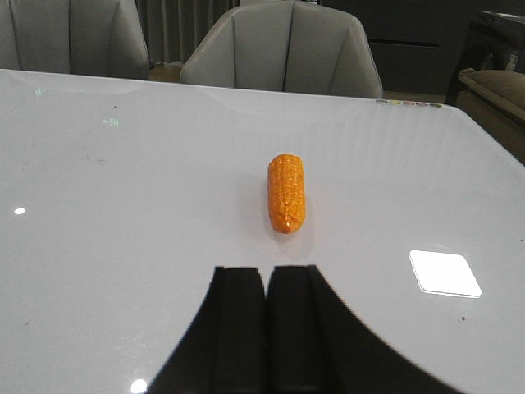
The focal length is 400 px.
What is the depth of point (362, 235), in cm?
43.1
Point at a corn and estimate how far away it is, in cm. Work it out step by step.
Pixel: (286, 192)
Edges: (267, 194), (305, 194)
Span in the image = 305 - 267 = 38 px
True span ≈ 4.1 cm
Distance = focal length * true span / span in the image = 400 * 4.1 / 38 = 43.2 cm
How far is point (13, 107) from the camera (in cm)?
69.7
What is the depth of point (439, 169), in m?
0.59
